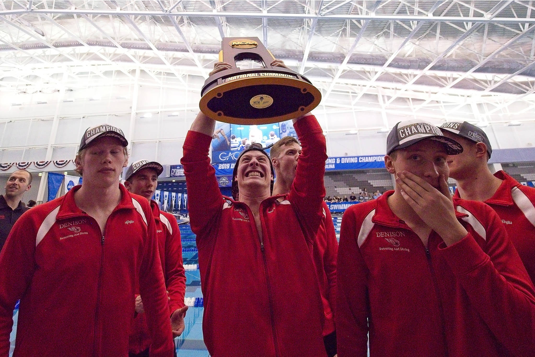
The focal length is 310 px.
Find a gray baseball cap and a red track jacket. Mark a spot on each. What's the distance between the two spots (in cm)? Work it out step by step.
Gray baseball cap: at (417, 135), depth ≈ 87.1 cm
Red track jacket: at (326, 267), depth ≈ 125.3 cm
Gap in the image plane ≈ 51.8 cm
Depth gap = 125.3 - 87.1 = 38.2 cm
Distance = √(gap in the image plane² + depth gap²) = √(51.8² + 38.2²) = 64.4 cm
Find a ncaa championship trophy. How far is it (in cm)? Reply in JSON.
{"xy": [255, 88], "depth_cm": 80.1}
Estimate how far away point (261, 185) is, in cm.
114.4
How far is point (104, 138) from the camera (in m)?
1.072
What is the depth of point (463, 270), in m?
0.758
